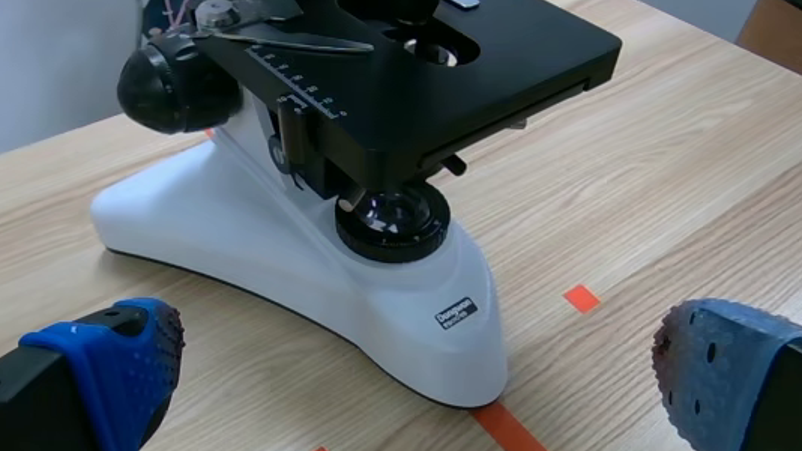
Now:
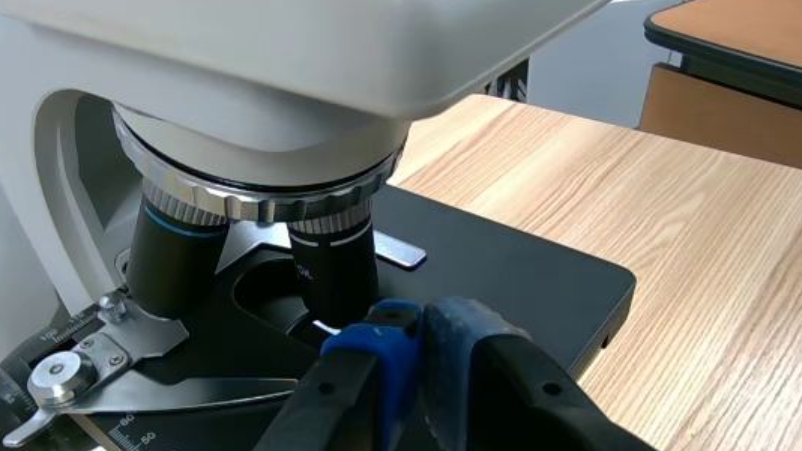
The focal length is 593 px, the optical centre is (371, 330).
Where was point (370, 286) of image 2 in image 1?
[435, 4]
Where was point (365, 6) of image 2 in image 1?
out of view
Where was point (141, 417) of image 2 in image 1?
[266, 46]
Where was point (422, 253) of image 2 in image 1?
[477, 1]
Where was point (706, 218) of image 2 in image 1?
[745, 120]
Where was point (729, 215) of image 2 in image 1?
[767, 122]
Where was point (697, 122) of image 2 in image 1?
[788, 57]
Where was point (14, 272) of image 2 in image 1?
[100, 72]
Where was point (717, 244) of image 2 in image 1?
[745, 141]
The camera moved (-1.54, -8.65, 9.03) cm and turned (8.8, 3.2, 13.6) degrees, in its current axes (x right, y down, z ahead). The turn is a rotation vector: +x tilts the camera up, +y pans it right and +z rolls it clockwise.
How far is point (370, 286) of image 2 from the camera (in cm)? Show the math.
Same point in image 1: (435, 4)
Lens distortion: small
Corrected for the turn = (435, 4) rotated by (-8.8, -3.2, -13.6) degrees = (336, 112)
Parallax in y = 112 - 286 = -174 px
Pixels from centre = 112 - 330 = -218 px
Depth = (focal length * move down - pixels from centre * move ahead) / parallax = (593 * (-8.65) - (-218) * 9.03) / (-174) = (-5129.45 - (-1968.54)) / (-174) = -3160.91 / (-174) = 18.2 cm
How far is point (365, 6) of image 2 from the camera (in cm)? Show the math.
Same point in image 1: out of view, so can't triangulate
Estimated depth: about 7.5 cm
